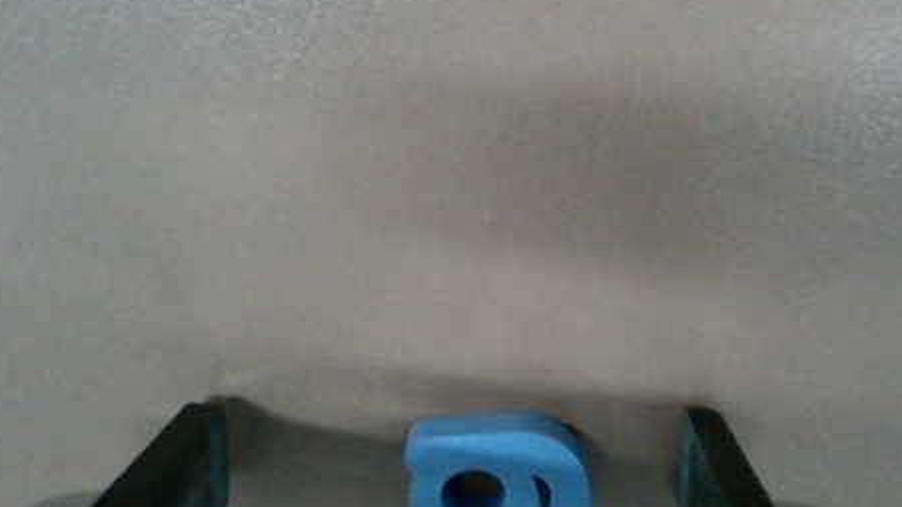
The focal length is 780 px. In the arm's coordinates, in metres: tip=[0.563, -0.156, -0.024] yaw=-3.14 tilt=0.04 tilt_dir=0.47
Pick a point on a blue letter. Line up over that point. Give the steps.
Blue letter: at (497, 482)
Where the gripper would land: (454, 446)
Gap right in the picture ≈ 0.011 m
Gap up in the picture ≈ 0.002 m
Picture right, in the arm's axes = (cos(yaw), sin(yaw)) = (cos(-3.14), sin(-3.14)) = (-1.000, -0.002)
Picture up, in the arm's axes = (-sin(yaw), cos(yaw)) = (0.002, -1.000)
Move = gap right · picture right + gap up · picture up = 0.011 · (-1.000, -0.002) + 0.002 · (0.002, -1.000) = (-0.011, -0.002) m
Goal = tip + move = (0.563, -0.156) + (-0.011, -0.002) = (0.552, -0.158) m
Length of the move = √((-0.011)² + (-0.002)²) = 0.011 m
Already lined up (within 0.02 m)? 0.011 < 0.02, so yes
